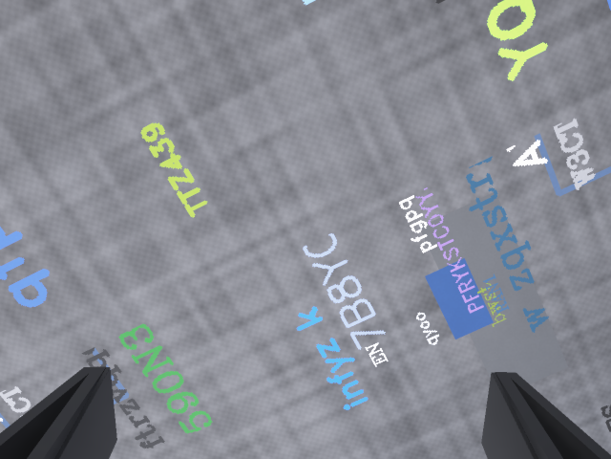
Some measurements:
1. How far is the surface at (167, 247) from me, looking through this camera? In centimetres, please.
Around 19cm.
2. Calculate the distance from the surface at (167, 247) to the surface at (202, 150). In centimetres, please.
Just about 3cm.
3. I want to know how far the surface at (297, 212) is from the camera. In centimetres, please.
Roughly 19cm from the viewpoint.
